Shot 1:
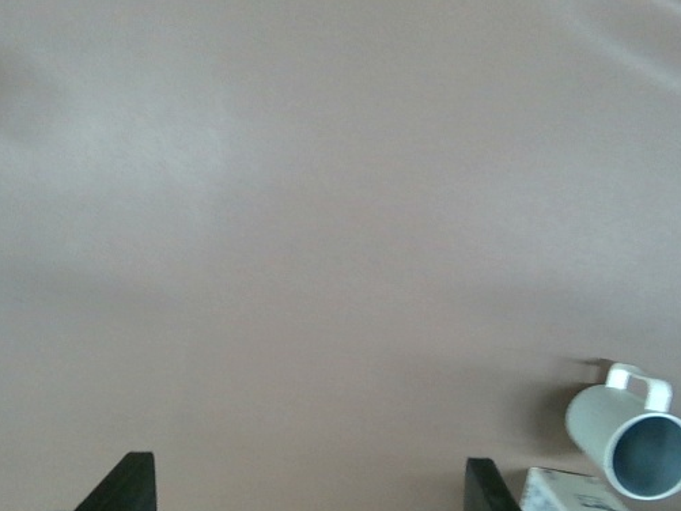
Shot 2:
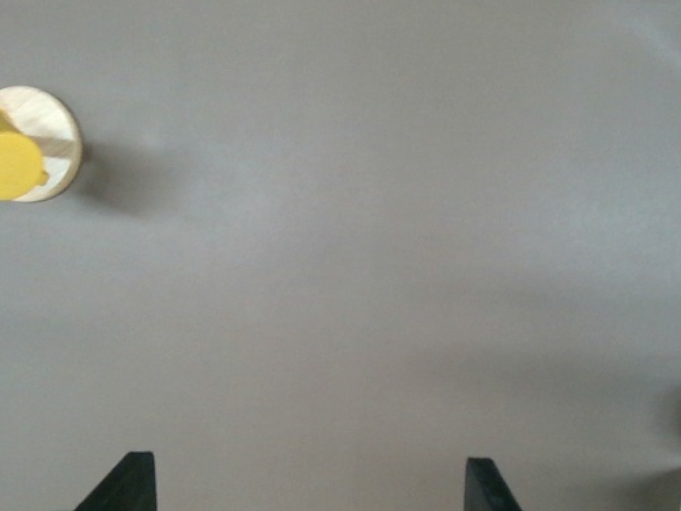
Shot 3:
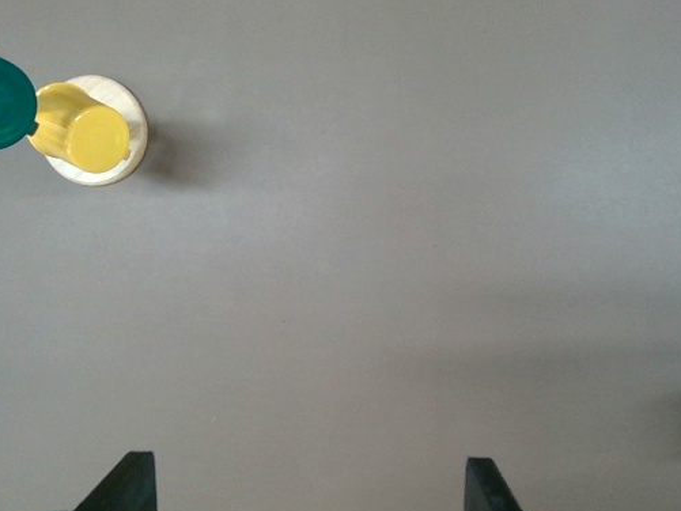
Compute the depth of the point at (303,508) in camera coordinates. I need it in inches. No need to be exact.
about 26 inches
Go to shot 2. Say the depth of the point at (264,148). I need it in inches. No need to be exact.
about 24 inches
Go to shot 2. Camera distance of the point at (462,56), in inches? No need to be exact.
about 24 inches
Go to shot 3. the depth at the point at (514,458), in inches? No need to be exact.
about 26 inches
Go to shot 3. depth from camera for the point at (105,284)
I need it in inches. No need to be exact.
about 26 inches
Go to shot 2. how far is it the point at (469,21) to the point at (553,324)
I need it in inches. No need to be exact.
about 14 inches
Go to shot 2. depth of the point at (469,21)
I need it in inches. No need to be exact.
about 23 inches
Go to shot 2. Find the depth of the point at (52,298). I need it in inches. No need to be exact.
about 25 inches
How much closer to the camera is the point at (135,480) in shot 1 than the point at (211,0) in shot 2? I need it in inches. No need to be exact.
19 inches
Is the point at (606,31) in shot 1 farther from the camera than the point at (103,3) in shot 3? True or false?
false
